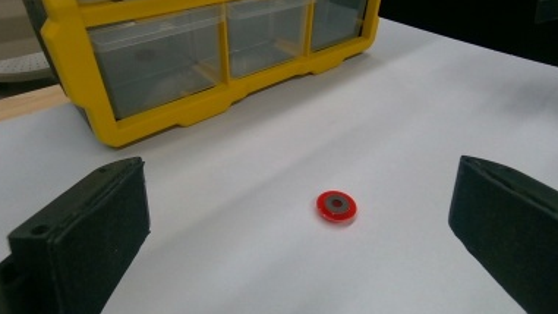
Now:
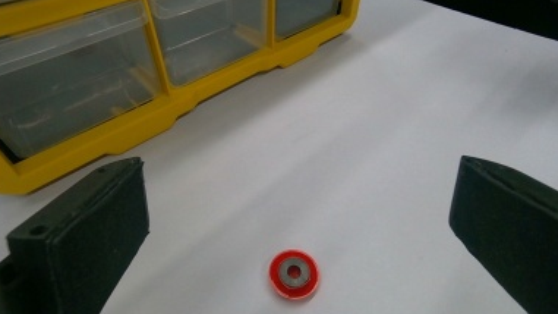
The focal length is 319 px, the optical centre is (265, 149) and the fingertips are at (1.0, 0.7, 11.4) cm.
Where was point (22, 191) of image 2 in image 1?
[117, 144]
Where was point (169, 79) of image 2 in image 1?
[229, 71]
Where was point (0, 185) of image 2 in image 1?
[105, 135]
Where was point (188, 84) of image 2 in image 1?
[242, 77]
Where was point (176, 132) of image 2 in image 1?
[230, 115]
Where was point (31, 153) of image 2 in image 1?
[126, 115]
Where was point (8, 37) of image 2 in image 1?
[133, 21]
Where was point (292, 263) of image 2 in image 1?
[335, 198]
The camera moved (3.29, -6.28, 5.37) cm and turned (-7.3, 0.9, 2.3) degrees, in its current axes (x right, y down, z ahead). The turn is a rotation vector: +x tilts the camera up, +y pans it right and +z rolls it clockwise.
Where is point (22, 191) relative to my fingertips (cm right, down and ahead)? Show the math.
Same point in image 1: (117, 144)
Lens distortion: small
With the camera's turn undone = (117, 144) rotated by (7.3, -0.9, -2.3) degrees = (109, 109)
Parallax in x = 109 - 22 = 87 px
Pixels from centre = 109 - 265 = -156 px
Depth = (focal length * move right - pixels from centre * move ahead) / parallax = (319 * 3.29 - (-156) * 5.37) / 87 = (1049.51 - (-837.72)) / 87 = 1887.23 / 87 = 21.7 cm
Right of the camera: about -16.7 cm
Down from the camera: about 2.9 cm
From the fingertips = (right, down, depth) - fingertips = (-16.7, 2.9, 21.7) - (1.0, 0.7, 11.4) = (-17.7, 2.2, 10.3) cm
Would closing now pinch that exact spot? no
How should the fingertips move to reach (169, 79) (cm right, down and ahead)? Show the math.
Same point in image 1: (229, 71)
Lens distortion: small
With the camera's turn undone = (229, 71) rotated by (7.3, -0.9, -2.3) degrees = (218, 28)
Parallax in y = 28 - 79 = -51 px
Pixels from centre = 28 - 149 = -121 px
Depth = (focal length * move down - pixels from centre * move ahead) / parallax = (319 * (-6.28) - (-121) * 5.37) / (-51) = (-2003.32 - (-649.77)) / (-51) = -1353.55 / (-51) = 26.5 cm
Right of the camera = (x - centre x) * depth / focal length = (169 - 265) * 26.5 / 319 = -8.0 cm
Down from the camera = (y - centre y) * depth / focal length = (79 - 149) * 26.5 / 319 = -5.8 cm
From the fingertips = (right, down, depth) - fingertips = (-8.0, -5.8, 26.5) - (1.0, 0.7, 11.4) = (-9.0, -6.5, 15.1) cm
Would closing now pinch that exact spot? no
